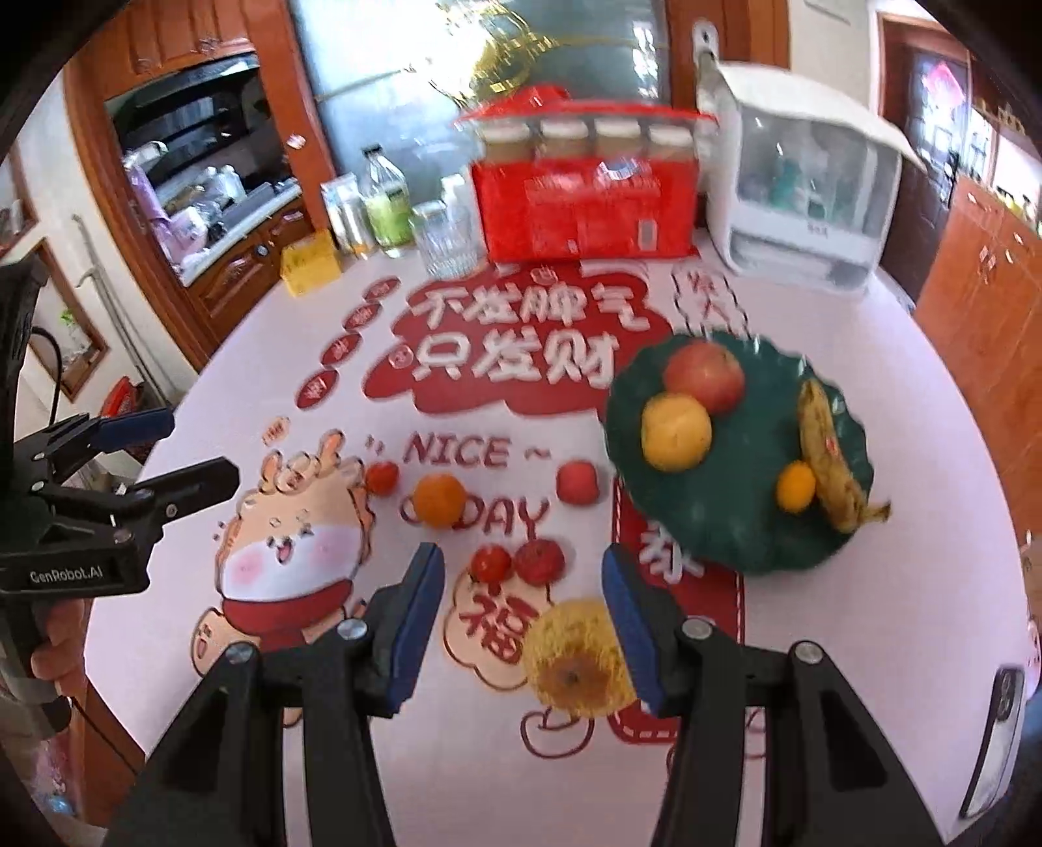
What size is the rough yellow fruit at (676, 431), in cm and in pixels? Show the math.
True size ~ 5.4 cm
Endpoints: (676, 394), (676, 472)
Size in pixels = 472 - 394 = 78 px
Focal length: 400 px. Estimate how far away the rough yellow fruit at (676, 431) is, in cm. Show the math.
Distance = focal length * true size / size in pixels = 400 * 5.4 / 78 = 27.7 cm
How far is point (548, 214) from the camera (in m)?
0.43
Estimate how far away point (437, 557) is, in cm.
10.7
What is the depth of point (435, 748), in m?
0.19
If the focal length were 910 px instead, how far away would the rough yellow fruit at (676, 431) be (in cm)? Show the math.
Distance = focal length * true size / size in pixels = 910 * 5.4 / 78 = 63.0 cm
